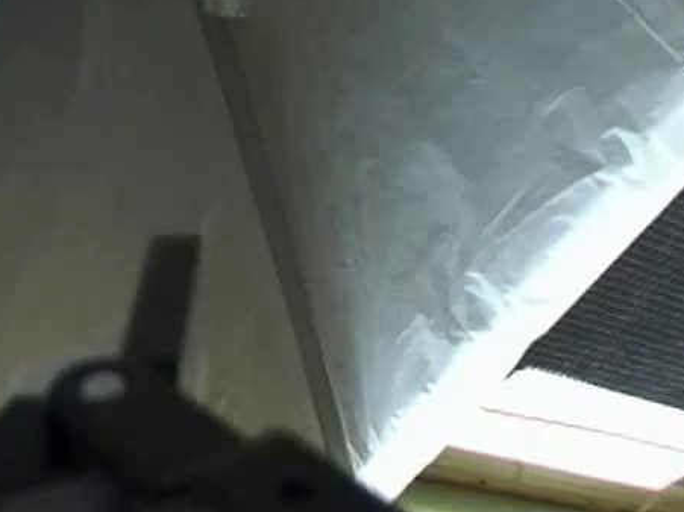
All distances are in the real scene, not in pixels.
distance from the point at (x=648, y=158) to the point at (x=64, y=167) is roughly 20.2 centimeters
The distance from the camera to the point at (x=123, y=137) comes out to 42.0 centimeters.
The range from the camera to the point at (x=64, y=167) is 39.8 centimeters.
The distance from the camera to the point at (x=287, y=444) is 9.9 centimeters.
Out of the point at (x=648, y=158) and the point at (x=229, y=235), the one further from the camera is the point at (x=229, y=235).
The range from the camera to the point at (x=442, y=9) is 40.0 centimeters.
